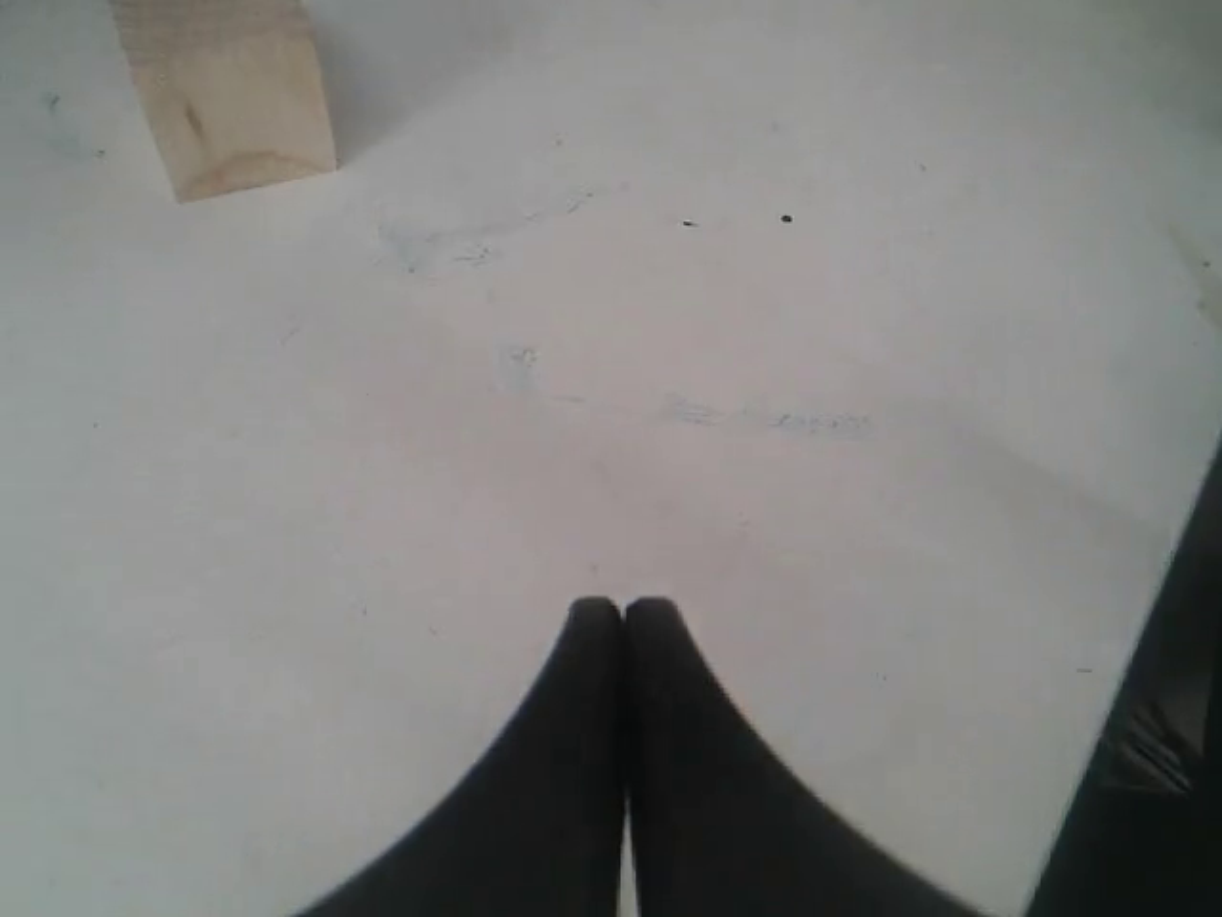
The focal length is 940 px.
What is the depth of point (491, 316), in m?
0.36
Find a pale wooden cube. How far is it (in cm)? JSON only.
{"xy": [226, 98], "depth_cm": 33.1}
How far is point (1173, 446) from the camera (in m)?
0.36
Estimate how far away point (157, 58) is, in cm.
31.5
